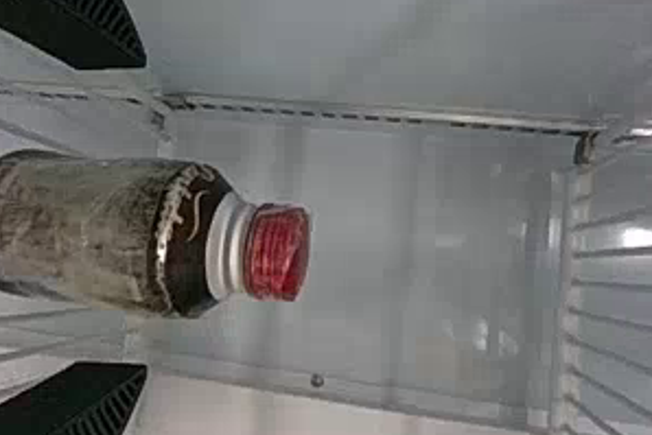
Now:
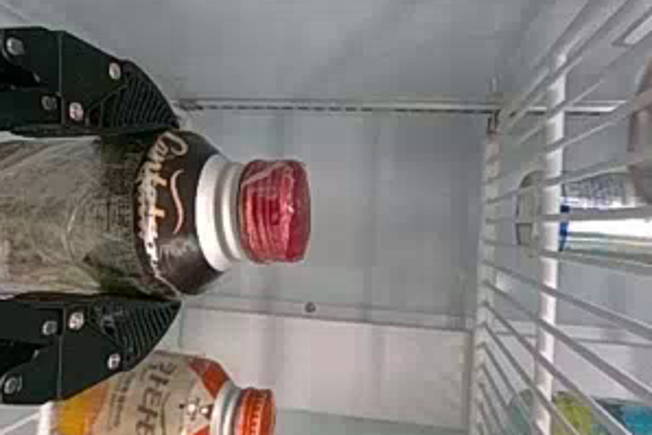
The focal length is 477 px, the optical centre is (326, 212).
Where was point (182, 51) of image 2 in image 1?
[167, 4]
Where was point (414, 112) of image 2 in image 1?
[474, 129]
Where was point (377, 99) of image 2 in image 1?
[428, 107]
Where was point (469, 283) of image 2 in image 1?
[532, 361]
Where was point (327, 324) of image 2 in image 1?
[340, 408]
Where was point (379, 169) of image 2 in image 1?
[420, 201]
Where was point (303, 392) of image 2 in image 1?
out of view
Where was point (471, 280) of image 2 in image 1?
[536, 358]
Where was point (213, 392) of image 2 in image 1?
out of view
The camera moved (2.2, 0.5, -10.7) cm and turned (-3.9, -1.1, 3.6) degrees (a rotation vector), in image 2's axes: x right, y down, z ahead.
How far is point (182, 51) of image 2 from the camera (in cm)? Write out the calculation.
Match in image 1: (167, 4)
Lens distortion: small
Without the rotation = (167, 4) rotated by (3.9, 1.1, -3.6) degrees = (158, -24)
Disparity in y = -24 − 51 = -75 px
Pixels from centre = -24 − 212 = -236 px
Depth = (focal length × move down − pixels from centre × move ahead) ÷ disparity = (477 × 0.5 − (-236) × (-10.7)) ÷ (-75) = (238.5 − 2525.2) ÷ (-75) = -2286.7 ÷ (-75) = 30.5 cm
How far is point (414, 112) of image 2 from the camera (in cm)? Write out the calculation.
Match in image 1: (474, 129)
Lens distortion: small
Without the rotation = (474, 129) rotated by (3.9, 1.1, -3.6) degrees = (480, 85)
Disparity in x = 480 − 414 = 66 px
Pixels from centre = 480 − 326 = 154 px
Depth = (focal length × move right − pixels from centre × move ahead) ÷ disparity = (477 × 2.2 − 154 × (-10.7)) ÷ 66 = (1049.4 − (-1647.8)) ÷ 66 = 2697.2 ÷ 66 = 40.9 cm
